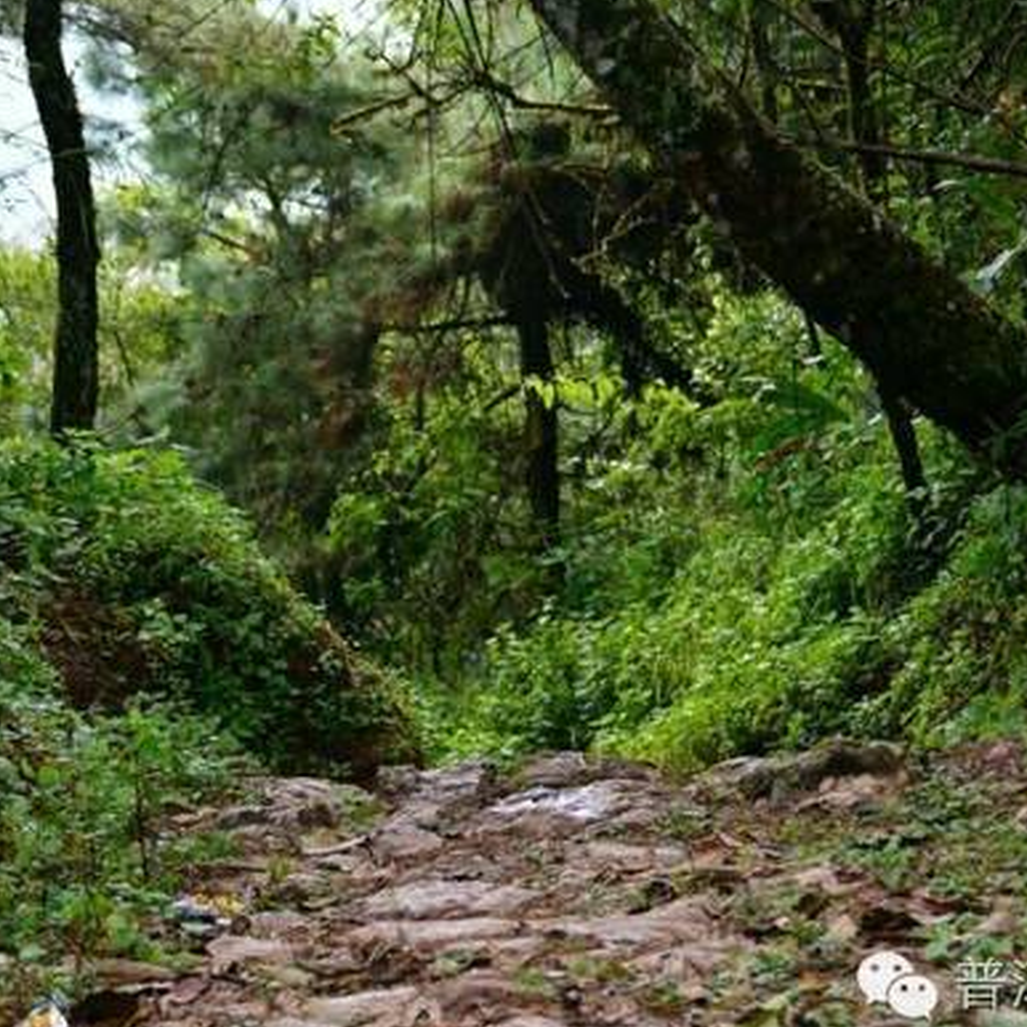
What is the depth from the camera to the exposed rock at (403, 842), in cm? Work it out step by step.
Edge pixels: (371, 840), (444, 840)
True span across the view ~ 25.0 cm
Span in pixels = 444 - 371 = 73 px
Focal length ~ 1570 px
Distance = focal length * true span / span in pixels = 1570 * 25.0 / 73 = 537.7 cm
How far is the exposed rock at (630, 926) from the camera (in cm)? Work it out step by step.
Edge pixels: (548, 930), (708, 911)
True span across the view ~ 37.2 cm
Span in pixels = sqrt((708 - 548)**2 + (930 - 911)**2) = 161 px
Distance = focal length * true span / span in pixels = 1570 * 37.2 / 161 = 362.8 cm
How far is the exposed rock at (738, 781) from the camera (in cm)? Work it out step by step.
Edge pixels: (695, 778), (781, 778)
True span across the view ~ 30.9 cm
Span in pixels = 781 - 695 = 86 px
Distance = focal length * true span / span in pixels = 1570 * 30.9 / 86 = 564.1 cm
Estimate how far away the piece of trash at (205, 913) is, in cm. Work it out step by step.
Edge pixels: (166, 913), (242, 914)
True span across the view ~ 19.9 cm
Span in pixels = sqrt((242 - 166)**2 + (914 - 913)**2) = 76 px
Distance = focal length * true span / span in pixels = 1570 * 19.9 / 76 = 411.1 cm
